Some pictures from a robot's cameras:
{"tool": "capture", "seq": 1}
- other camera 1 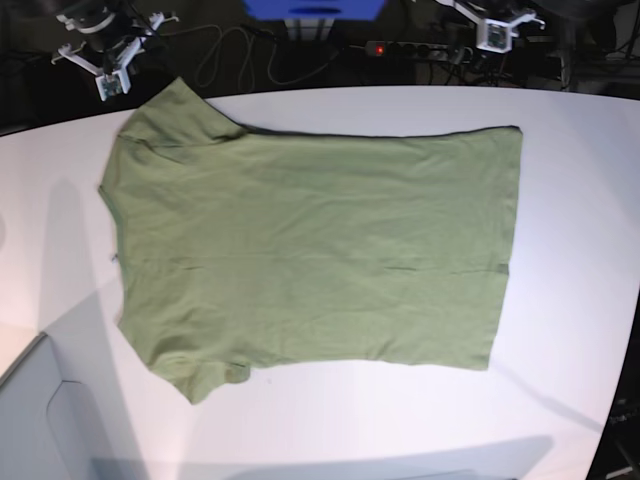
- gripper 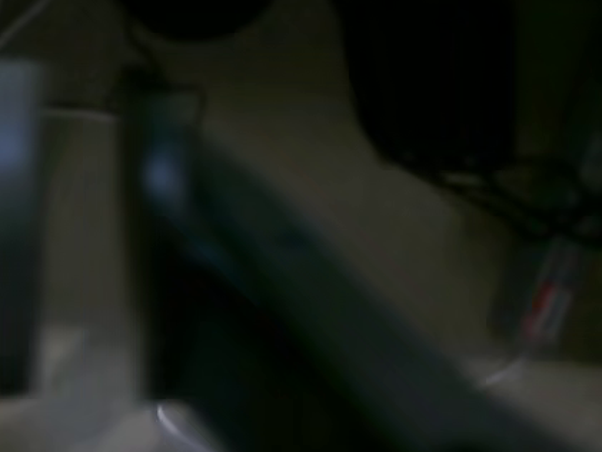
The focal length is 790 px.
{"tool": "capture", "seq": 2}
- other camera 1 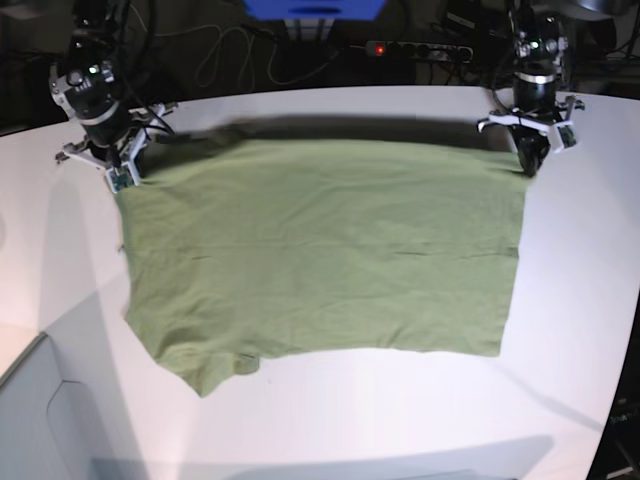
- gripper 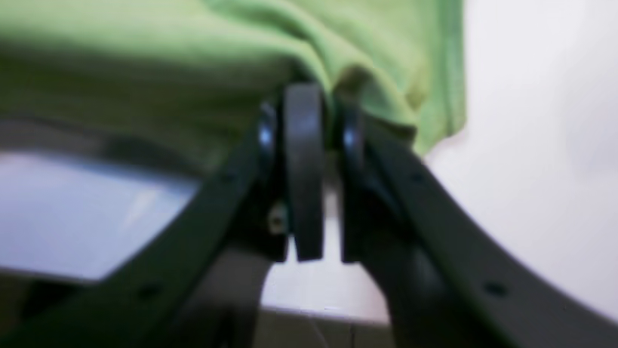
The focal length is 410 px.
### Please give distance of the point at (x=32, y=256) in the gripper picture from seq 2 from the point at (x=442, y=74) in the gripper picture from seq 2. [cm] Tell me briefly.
Close to 17.0cm.

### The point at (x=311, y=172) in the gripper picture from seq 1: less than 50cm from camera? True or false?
false

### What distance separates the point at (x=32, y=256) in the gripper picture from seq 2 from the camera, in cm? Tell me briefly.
About 15.6cm from the camera.

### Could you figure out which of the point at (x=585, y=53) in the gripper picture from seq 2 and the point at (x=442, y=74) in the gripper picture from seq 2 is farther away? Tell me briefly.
It would be the point at (x=585, y=53) in the gripper picture from seq 2.

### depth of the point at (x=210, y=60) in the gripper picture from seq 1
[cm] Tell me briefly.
I'd say 86.9cm.

